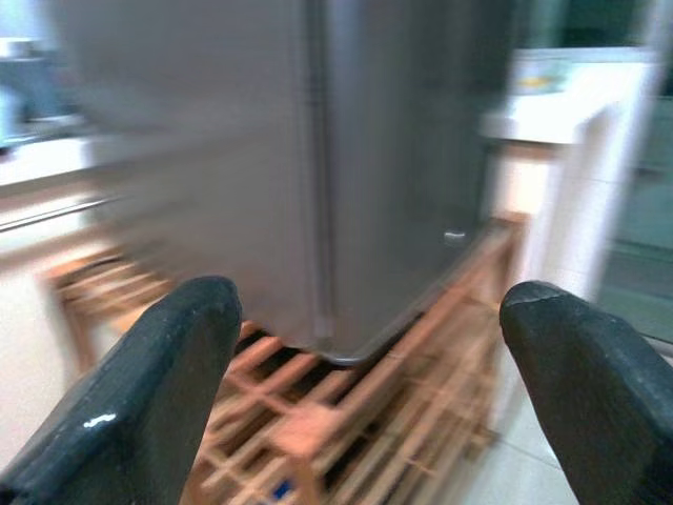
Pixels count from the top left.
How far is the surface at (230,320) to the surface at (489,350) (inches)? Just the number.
32.0
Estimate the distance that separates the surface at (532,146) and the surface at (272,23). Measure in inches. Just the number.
21.5
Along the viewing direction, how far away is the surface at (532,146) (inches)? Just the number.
26.4
